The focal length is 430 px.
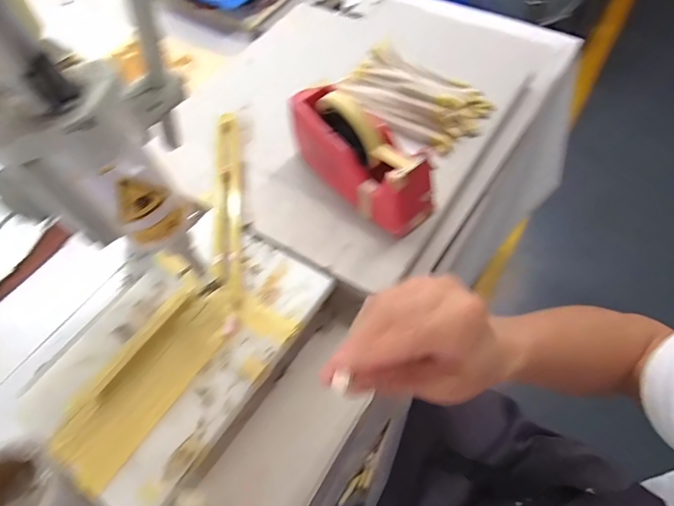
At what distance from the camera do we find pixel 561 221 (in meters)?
1.622

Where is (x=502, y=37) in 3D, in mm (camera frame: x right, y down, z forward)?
(276, -358, 691)

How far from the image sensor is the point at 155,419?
446 millimetres

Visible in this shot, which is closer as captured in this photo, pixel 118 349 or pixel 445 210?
pixel 118 349

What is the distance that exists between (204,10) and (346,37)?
32.7 centimetres

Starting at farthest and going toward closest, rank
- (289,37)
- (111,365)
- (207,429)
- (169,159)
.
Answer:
(289,37) > (169,159) > (111,365) > (207,429)

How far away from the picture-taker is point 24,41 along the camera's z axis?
24.0 centimetres

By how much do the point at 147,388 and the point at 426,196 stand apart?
368 millimetres

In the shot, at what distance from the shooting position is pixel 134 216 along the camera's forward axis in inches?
13.32

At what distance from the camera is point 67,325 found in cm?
59.2

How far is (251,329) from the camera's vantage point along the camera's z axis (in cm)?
47.2

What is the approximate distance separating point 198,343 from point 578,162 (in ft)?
4.843

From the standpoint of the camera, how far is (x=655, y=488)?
0.931 ft

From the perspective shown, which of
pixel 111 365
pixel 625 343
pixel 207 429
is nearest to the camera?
pixel 625 343

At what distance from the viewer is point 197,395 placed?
1.468ft

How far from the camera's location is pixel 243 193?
0.569m

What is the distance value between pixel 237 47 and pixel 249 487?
0.746 m

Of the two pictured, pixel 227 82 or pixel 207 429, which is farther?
pixel 227 82

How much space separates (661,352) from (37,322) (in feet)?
2.300

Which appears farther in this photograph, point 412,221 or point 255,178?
point 255,178

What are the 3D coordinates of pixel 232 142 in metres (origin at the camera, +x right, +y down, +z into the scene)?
(-0.145, -0.154, 0.613)

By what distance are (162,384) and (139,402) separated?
1.06 inches

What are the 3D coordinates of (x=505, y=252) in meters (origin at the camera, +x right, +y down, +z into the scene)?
(0.560, -0.001, 1.375)
